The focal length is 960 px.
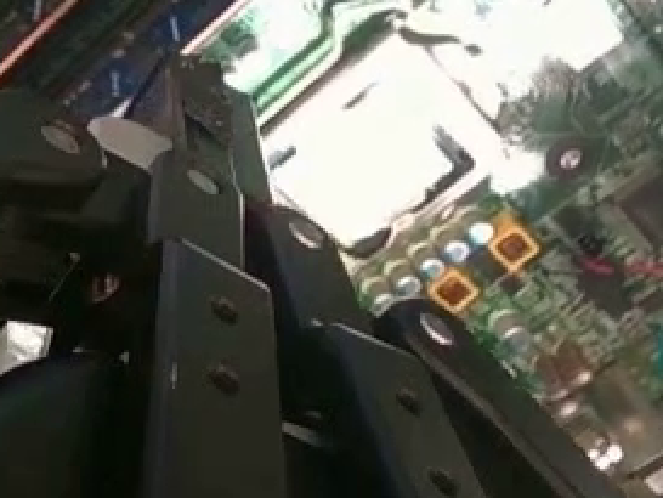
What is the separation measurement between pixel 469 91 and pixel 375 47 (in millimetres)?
27

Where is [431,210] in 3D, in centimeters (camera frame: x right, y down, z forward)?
(2.3, -1.0, 24.1)

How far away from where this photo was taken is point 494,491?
0.108 metres

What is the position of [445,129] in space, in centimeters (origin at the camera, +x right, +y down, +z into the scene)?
(2.6, -2.8, 22.9)

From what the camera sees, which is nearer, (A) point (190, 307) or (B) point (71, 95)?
(A) point (190, 307)

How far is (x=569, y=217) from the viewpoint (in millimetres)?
256

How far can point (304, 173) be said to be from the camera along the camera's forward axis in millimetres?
227

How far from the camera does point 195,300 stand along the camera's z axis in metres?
0.090

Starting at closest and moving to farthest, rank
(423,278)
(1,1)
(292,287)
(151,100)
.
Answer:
(292,287)
(151,100)
(1,1)
(423,278)

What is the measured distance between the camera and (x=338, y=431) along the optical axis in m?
0.093

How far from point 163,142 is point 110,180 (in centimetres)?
1.5

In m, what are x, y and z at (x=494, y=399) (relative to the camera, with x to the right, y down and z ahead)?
(0.017, 0.016, 0.113)

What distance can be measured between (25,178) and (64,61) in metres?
0.109

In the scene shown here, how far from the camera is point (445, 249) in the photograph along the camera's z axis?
0.249m

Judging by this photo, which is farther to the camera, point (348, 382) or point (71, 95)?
point (71, 95)

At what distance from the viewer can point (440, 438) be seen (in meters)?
0.092

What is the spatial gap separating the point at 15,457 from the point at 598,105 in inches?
7.66

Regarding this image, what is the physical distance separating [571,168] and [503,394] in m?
0.143

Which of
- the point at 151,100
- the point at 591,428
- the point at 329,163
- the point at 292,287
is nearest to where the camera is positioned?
the point at 292,287

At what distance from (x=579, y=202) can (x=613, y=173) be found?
11mm

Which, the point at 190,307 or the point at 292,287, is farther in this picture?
the point at 292,287

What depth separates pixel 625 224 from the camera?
0.860 feet

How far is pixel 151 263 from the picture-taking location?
0.309 ft
